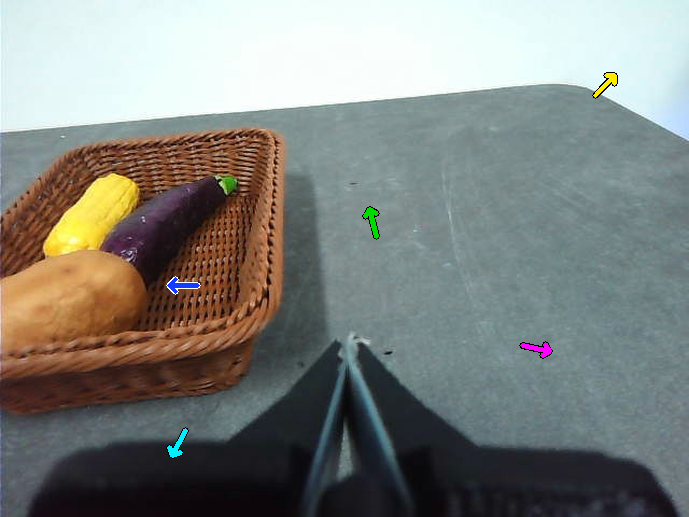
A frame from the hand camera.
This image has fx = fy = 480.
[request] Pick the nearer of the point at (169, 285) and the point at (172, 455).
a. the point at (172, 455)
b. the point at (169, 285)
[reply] a. the point at (172, 455)
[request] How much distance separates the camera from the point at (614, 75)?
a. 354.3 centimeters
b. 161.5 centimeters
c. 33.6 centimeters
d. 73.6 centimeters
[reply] d. 73.6 centimeters
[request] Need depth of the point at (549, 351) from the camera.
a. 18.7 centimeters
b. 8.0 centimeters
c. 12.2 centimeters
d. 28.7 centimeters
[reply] d. 28.7 centimeters
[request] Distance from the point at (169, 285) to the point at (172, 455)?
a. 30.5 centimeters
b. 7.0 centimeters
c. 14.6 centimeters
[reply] a. 30.5 centimeters
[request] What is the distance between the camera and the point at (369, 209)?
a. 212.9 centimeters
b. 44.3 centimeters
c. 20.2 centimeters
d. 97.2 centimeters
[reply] b. 44.3 centimeters
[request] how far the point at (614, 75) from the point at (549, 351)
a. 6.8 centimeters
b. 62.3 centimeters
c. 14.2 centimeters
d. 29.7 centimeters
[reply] b. 62.3 centimeters
